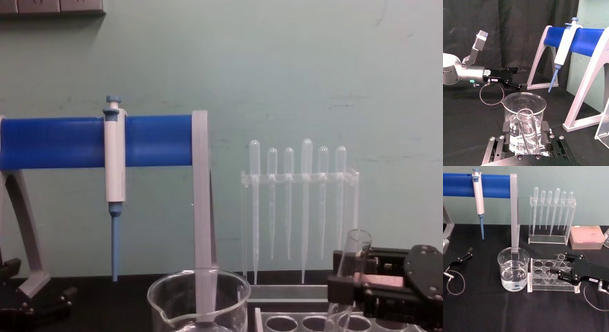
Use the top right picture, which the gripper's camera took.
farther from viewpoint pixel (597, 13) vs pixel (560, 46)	pixel (597, 13)
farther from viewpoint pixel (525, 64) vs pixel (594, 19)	pixel (525, 64)
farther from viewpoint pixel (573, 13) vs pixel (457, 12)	pixel (573, 13)
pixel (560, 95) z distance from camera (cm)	61
